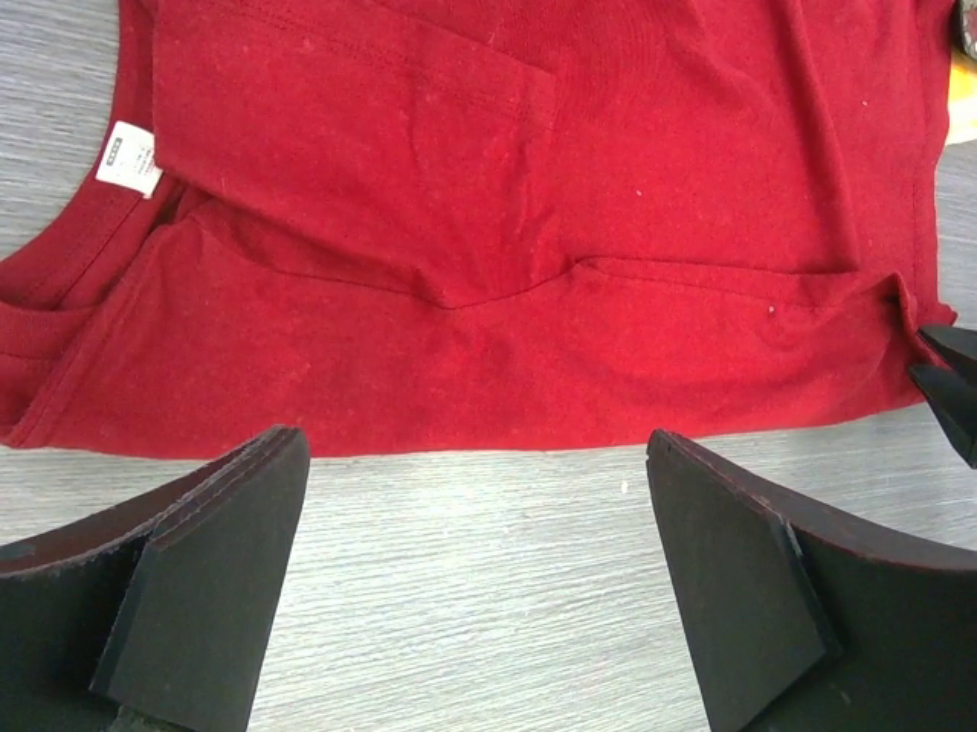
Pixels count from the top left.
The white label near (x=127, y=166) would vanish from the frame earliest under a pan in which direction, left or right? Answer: Right
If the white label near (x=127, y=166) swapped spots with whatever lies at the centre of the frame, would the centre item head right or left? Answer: Left
